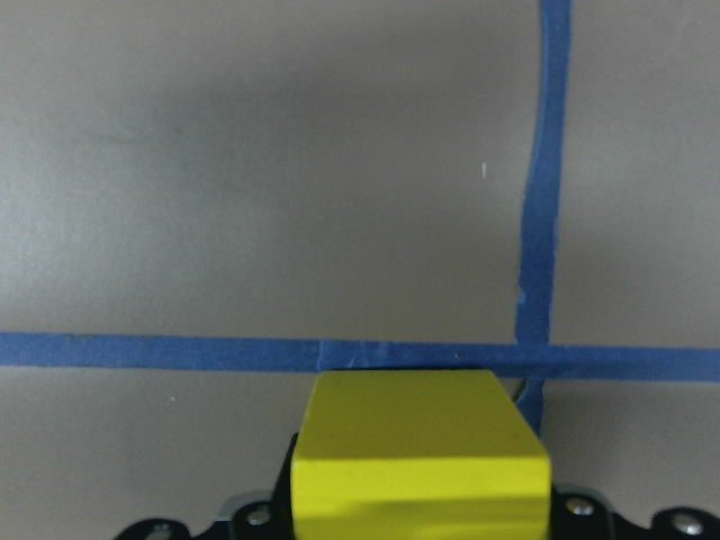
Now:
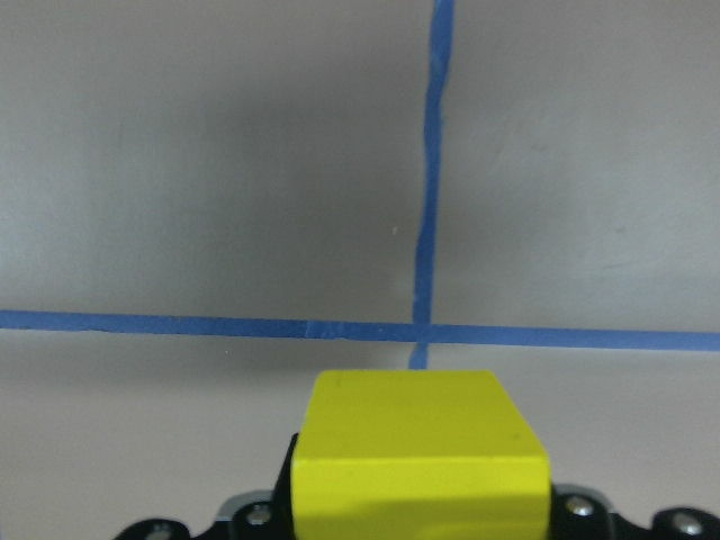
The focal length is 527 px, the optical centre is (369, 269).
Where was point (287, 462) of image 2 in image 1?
on the gripper
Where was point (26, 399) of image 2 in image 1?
out of view
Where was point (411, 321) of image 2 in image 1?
[513, 341]
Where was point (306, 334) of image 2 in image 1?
[318, 365]
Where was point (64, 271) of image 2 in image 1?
out of view
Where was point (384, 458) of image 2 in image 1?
moved
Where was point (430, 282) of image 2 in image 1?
[550, 268]
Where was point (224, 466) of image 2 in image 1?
out of view
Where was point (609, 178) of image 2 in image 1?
out of view
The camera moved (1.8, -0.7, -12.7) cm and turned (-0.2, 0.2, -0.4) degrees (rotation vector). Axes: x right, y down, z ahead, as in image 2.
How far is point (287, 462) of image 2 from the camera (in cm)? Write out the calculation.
Match in image 1: it moves with the camera, so can't triangulate
Estimated depth ≈ 13.1 cm
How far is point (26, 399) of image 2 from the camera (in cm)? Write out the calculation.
Match in image 1: out of view, so can't triangulate
Estimated depth ≈ 28.1 cm
